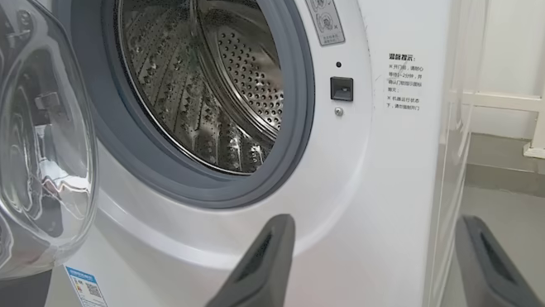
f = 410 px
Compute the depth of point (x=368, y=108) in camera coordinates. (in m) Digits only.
0.372
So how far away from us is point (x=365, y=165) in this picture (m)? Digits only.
0.377
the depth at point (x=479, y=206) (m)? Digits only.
1.012
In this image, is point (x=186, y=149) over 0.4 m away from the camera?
Yes.
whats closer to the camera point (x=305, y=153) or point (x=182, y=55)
point (x=305, y=153)
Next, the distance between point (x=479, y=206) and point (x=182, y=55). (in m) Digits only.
0.808
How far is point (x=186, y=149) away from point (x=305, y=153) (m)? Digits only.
0.268
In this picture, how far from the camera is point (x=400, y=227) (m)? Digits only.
0.382
